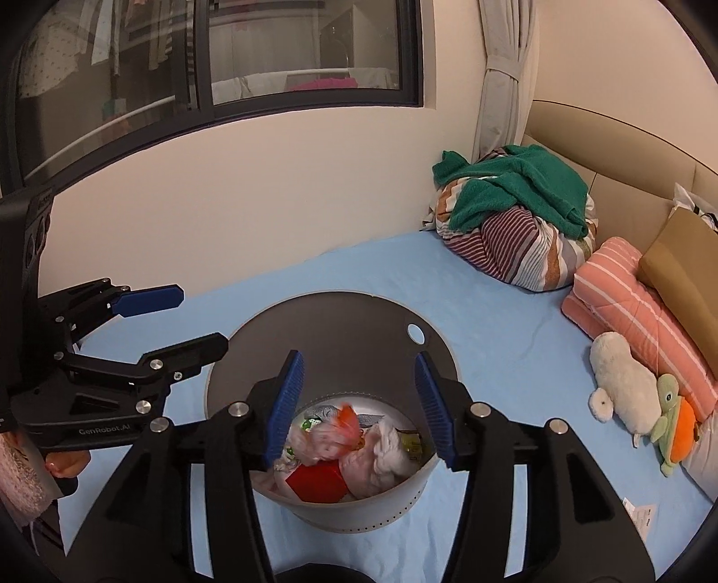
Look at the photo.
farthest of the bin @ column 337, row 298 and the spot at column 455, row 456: bin @ column 337, row 298
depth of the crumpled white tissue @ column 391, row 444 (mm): 341
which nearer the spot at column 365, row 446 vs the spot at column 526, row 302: spot at column 365, row 446
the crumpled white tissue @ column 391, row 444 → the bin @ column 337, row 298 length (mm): 220
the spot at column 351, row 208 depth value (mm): 913
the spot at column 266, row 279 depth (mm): 845
